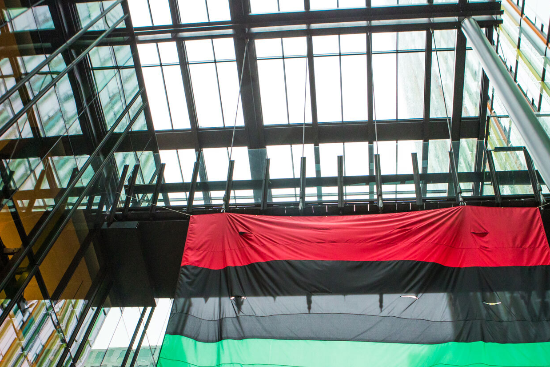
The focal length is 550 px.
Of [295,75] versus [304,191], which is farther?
[295,75]

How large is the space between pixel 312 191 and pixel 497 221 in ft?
16.9

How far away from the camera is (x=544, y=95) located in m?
17.8

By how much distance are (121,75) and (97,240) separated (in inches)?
234

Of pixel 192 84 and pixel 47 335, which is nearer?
pixel 47 335

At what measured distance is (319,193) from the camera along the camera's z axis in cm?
1462

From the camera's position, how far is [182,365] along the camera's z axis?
9072mm

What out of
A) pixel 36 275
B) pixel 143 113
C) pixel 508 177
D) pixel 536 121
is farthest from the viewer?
pixel 143 113

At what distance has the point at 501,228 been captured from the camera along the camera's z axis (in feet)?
35.7

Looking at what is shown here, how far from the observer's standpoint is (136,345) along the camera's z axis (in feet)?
50.4

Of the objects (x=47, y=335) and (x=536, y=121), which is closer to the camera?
(x=536, y=121)

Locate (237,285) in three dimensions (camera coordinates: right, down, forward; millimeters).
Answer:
(-732, 1985, 10542)

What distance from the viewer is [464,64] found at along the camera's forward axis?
20571 millimetres

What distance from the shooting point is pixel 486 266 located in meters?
10.1

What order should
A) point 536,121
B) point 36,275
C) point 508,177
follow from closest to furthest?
point 536,121 → point 36,275 → point 508,177

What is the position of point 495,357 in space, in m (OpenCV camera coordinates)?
(3.57, 2.82, 8.53)

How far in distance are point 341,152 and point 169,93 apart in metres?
8.81

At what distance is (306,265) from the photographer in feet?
34.9

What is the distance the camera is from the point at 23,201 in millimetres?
11062

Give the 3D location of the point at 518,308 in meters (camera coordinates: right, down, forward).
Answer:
(4.28, 2.19, 9.31)

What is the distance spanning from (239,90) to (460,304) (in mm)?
13823

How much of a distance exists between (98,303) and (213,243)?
428 centimetres

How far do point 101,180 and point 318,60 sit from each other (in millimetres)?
10194
